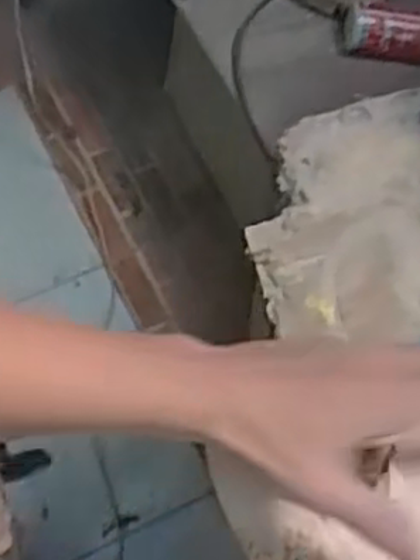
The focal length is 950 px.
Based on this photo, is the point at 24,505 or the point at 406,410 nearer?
the point at 406,410

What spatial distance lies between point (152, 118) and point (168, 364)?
3.897ft

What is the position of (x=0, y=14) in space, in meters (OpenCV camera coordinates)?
(-0.344, -0.439, 1.597)

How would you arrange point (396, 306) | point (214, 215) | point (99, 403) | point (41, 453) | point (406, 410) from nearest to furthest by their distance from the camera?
point (99, 403) < point (406, 410) < point (396, 306) < point (41, 453) < point (214, 215)

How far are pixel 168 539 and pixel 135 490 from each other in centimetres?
8.1

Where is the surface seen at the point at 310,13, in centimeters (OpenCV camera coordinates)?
(13.6, -36.1, 127.4)

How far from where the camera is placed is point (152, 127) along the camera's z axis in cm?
160.3

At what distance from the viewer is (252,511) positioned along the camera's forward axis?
53.4 cm

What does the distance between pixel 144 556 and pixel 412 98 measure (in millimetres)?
781

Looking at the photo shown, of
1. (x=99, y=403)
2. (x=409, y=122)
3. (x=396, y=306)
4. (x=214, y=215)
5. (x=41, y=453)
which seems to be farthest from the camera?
(x=214, y=215)

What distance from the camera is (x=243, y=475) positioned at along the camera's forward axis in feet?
1.76

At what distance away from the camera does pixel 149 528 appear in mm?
1303

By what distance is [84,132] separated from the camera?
1.61m

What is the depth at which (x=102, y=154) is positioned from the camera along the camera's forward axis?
5.214 feet

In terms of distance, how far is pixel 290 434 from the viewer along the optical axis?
1.510 feet

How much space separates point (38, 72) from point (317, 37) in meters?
0.56

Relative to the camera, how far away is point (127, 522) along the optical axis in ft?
4.30

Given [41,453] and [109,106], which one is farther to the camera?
[109,106]

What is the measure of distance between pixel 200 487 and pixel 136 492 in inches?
3.46

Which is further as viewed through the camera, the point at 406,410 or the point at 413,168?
the point at 413,168

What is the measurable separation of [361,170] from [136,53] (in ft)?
3.17

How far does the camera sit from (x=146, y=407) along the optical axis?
44.8 cm

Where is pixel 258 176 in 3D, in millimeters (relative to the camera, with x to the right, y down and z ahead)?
(76, -164, 1494)
